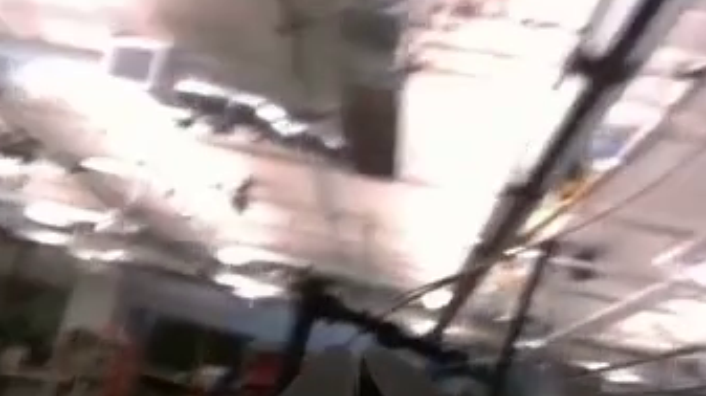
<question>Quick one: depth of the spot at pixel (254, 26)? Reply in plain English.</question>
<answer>About 3.06 m.</answer>
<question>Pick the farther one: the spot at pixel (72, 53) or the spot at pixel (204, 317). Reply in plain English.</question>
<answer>I'd go with the spot at pixel (204, 317).</answer>
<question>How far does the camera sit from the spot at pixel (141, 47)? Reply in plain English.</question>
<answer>Around 3.35 m.</answer>
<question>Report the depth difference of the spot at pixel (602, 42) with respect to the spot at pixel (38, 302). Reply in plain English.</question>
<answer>Just about -1.61 m.</answer>
